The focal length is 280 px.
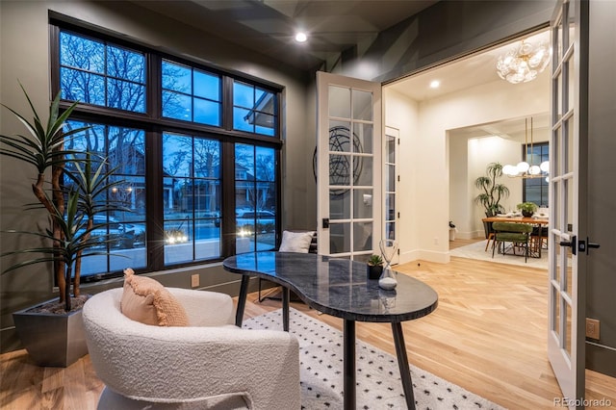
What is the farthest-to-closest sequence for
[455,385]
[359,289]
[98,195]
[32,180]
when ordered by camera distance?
[98,195] > [32,180] > [455,385] > [359,289]

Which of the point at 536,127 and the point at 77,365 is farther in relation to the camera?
the point at 536,127

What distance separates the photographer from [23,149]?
1.79 metres

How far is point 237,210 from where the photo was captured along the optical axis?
135 inches

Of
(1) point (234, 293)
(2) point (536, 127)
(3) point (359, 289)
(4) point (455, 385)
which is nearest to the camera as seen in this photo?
(3) point (359, 289)

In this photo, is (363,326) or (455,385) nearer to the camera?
(455,385)

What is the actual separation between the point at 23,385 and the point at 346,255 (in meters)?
2.56

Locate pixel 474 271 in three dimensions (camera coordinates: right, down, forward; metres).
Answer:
(2.62, 1.05, 4.34)

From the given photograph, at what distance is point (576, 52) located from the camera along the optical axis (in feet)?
4.30

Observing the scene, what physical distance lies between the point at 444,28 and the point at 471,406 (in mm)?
2905

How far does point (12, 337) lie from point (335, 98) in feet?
11.1

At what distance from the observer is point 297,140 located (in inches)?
152

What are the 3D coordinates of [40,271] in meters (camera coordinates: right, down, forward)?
(-2.08, 0.52, 2.15)

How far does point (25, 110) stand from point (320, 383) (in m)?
2.90

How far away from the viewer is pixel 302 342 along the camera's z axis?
220cm

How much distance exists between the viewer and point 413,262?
16.4 feet

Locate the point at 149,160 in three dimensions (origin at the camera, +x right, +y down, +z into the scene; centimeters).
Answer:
(-160, -45, 280)

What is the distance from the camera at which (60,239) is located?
2016 mm

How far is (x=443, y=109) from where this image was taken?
4926 mm

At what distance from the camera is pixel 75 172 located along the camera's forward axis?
241 cm

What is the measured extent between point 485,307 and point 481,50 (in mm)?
2502

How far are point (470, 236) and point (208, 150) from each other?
7.47 meters
